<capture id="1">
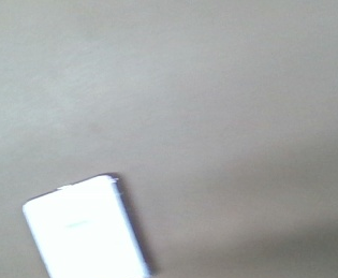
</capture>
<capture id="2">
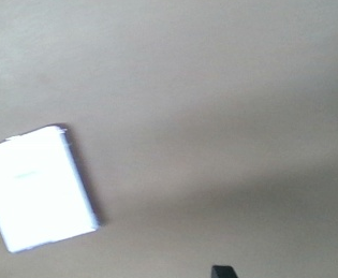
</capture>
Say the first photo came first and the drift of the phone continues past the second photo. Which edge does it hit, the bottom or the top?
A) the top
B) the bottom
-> A
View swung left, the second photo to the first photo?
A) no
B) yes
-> B
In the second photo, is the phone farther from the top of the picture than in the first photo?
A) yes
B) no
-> B
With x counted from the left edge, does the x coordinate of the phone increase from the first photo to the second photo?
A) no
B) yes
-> A
